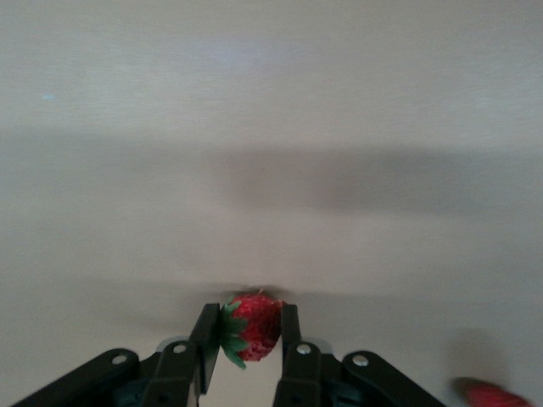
How far is the surface at column 358, row 321 from me, looking through this camera (centimeters)? Just the number.
17.3
Could you estimate how far the surface at column 338, row 353 is from the camera (centimeters)? Just the number.
17.8
Not the pixel distance, the real one: how far is the surface at column 494, row 230 from the surface at column 338, row 353 (centimeters)? Just the number.
10.1
Say the depth of the surface at column 58, row 62. (Unit: centimeters) Just the number.
15.0
